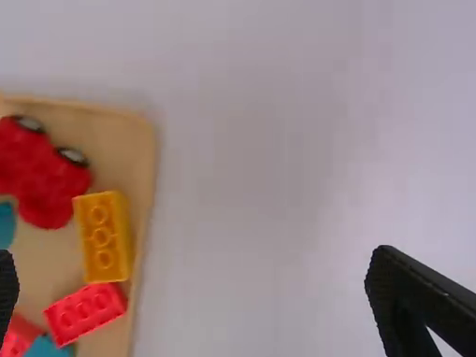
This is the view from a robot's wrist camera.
- Before I do anything, I need to know how wide the red brick is. Measure in centimetres. Roughly is fine. Return JSON.
- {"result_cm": 3}
- Tell me how far into the scene the wooden tray sits, measured from the camera. Measure in centimetres. Roughly is fine. Return JSON.
- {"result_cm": 28}
- i need the depth for the yellow block
Measure in centimetres. Roughly is fine. Return JSON.
- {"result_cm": 27}
- Where along the depth axis is the red brick, counting from the camera (centimetres)? Roughly is fine. Return JSON.
- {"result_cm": 28}
